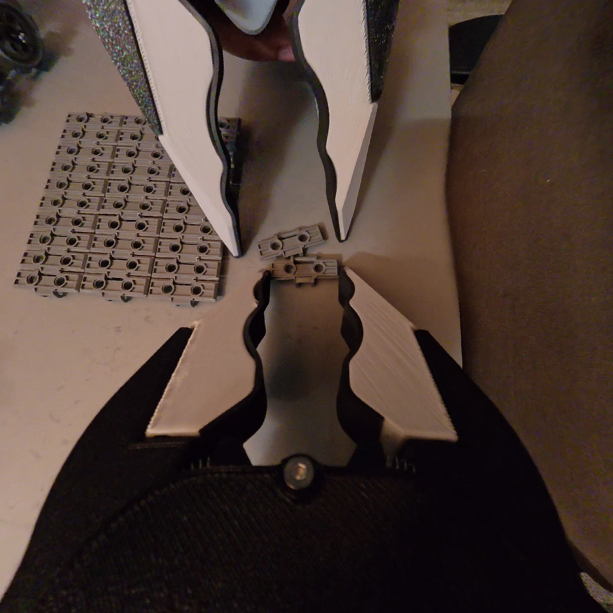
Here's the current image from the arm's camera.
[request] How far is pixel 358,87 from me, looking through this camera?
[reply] Around 104 mm.
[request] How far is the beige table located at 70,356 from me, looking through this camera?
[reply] Around 147 mm.
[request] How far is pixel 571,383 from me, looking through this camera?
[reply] Around 120 mm.
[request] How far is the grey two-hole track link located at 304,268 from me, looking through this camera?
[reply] Around 151 mm.
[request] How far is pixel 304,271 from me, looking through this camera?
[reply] Around 151 mm.
